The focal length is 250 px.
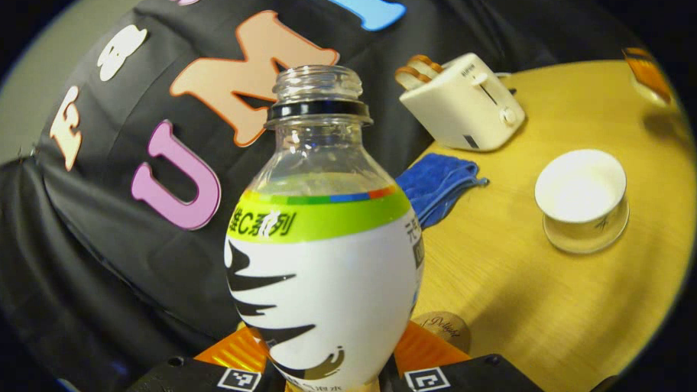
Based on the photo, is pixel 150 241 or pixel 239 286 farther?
pixel 150 241

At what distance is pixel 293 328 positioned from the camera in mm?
58

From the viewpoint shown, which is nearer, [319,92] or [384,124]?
[319,92]

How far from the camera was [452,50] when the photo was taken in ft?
1.856

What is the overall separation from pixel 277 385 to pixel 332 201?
8.3 cm

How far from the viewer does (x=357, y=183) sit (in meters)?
0.069

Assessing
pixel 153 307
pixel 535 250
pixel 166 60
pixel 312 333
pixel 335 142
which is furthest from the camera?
pixel 153 307

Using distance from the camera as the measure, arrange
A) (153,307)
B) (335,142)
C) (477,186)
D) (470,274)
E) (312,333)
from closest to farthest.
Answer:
(312,333), (335,142), (470,274), (477,186), (153,307)

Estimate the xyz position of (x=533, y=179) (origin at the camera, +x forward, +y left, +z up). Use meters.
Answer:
(0.264, -0.252, 0.029)

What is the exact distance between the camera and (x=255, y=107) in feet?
1.875

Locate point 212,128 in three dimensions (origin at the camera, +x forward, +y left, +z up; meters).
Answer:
(0.575, 0.368, 0.215)

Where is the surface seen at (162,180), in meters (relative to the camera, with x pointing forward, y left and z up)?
(0.602, 0.578, 0.062)

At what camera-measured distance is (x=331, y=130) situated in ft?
0.253

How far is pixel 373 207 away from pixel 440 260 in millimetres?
269

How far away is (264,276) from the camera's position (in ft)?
0.192

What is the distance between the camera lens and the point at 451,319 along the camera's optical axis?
0.199m

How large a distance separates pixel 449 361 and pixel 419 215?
12.65 inches

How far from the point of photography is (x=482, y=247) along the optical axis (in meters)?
0.254

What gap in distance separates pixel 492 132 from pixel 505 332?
1.219ft

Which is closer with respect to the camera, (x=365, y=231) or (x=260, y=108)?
(x=365, y=231)

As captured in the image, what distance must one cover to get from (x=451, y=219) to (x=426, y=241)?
0.174 feet

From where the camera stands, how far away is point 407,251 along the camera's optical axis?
0.227ft

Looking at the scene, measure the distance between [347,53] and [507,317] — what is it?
0.715m
